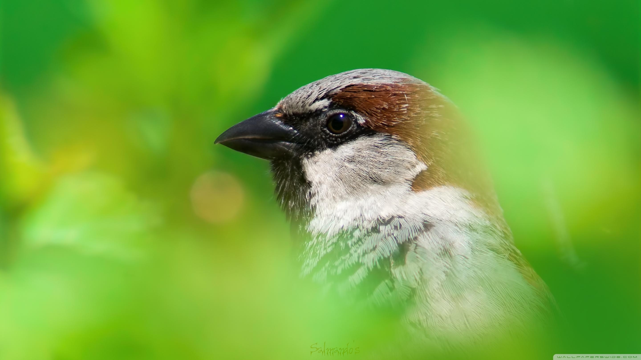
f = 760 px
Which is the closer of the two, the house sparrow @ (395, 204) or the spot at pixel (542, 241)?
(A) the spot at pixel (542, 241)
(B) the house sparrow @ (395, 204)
A
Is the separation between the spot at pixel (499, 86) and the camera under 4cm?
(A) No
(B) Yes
A
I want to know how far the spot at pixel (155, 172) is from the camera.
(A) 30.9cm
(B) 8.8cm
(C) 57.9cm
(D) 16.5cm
B
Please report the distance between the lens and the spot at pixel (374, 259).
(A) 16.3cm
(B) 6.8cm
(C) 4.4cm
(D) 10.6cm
D
